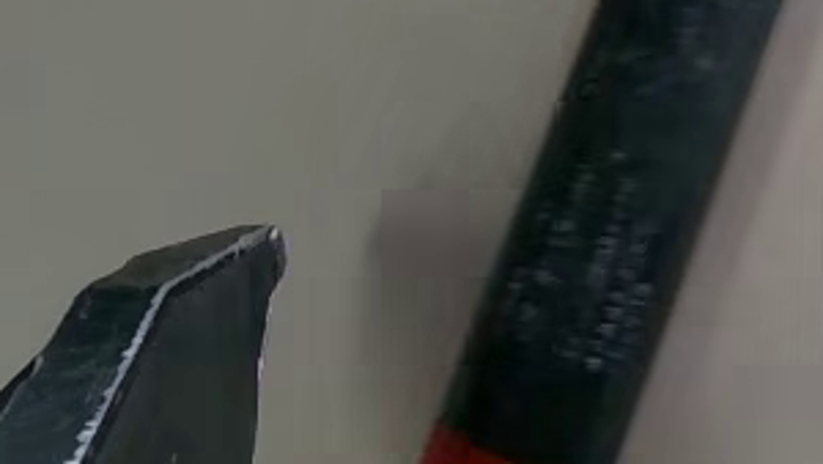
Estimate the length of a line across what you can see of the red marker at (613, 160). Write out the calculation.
True size ≈ 1.7 cm
Opposite edges: (546, 136), (711, 196)
Size in the image = √((711 − 546)² + (196 − 136)²) = 176 px
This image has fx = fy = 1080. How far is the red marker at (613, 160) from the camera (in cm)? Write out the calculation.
Depth = focal length × true size ÷ size in the image = 1080 × 1.7 ÷ 176 = 10.4 cm
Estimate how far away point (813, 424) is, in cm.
10.6
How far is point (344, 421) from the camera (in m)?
0.117
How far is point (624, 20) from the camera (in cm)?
10.9
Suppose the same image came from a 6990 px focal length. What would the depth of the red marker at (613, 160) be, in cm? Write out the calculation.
Depth = focal length × true size ÷ size in the image = 6990 × 1.7 ÷ 176 = 67.5 cm
